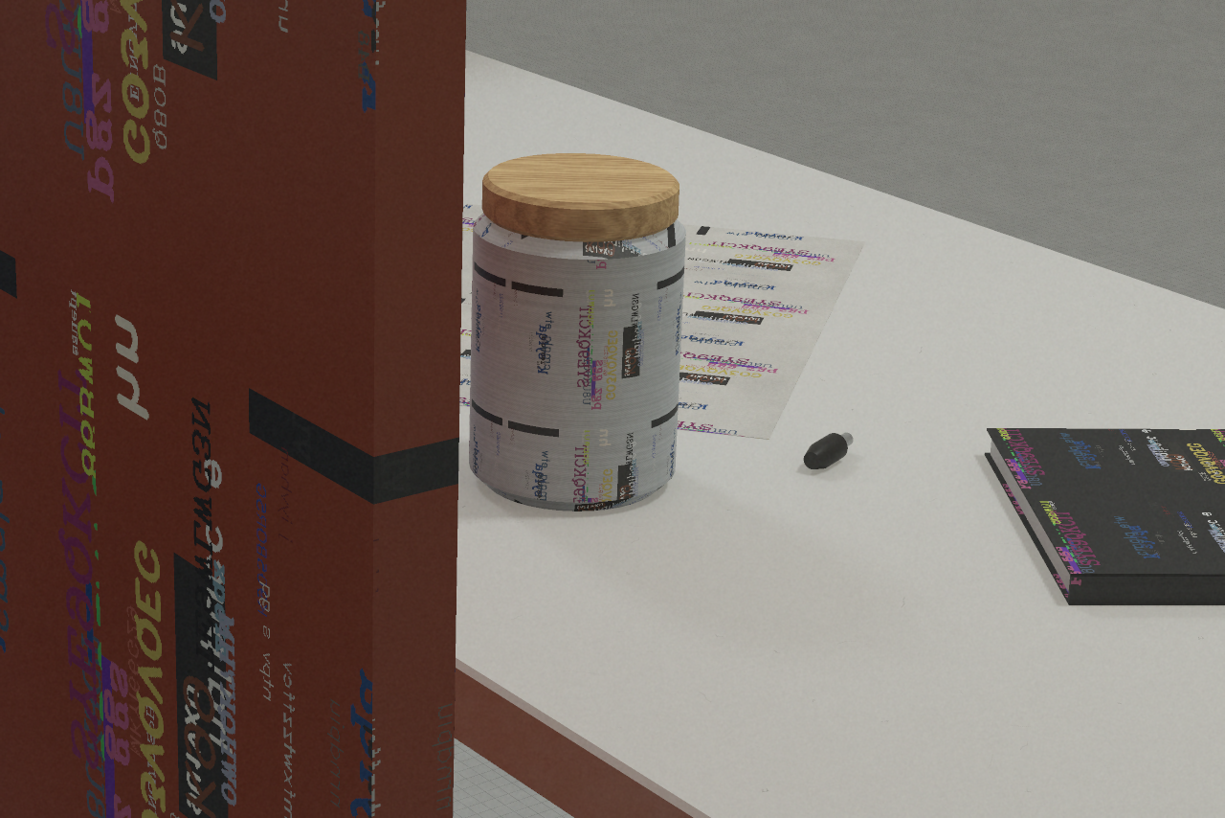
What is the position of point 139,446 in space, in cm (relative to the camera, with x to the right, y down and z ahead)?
(-10.5, 0.8, 61.1)

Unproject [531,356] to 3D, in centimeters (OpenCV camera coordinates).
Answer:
(-3.0, -1.9, 102.9)

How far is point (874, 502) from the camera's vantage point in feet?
3.52

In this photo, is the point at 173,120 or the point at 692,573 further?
the point at 692,573

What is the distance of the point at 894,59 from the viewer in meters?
5.10

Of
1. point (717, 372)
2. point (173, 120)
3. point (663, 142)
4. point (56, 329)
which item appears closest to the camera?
point (173, 120)

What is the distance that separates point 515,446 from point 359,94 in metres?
0.54

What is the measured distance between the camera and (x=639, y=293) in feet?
3.36

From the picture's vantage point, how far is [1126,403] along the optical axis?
1.19 m

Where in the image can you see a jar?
(576,330)

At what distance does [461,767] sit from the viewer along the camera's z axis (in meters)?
2.42

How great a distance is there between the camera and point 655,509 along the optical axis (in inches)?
41.67

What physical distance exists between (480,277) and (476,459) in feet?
0.24

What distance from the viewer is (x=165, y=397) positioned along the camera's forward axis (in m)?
0.60

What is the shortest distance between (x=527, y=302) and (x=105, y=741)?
1.303 feet

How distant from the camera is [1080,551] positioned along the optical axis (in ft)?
3.29

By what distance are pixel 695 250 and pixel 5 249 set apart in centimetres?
75.8
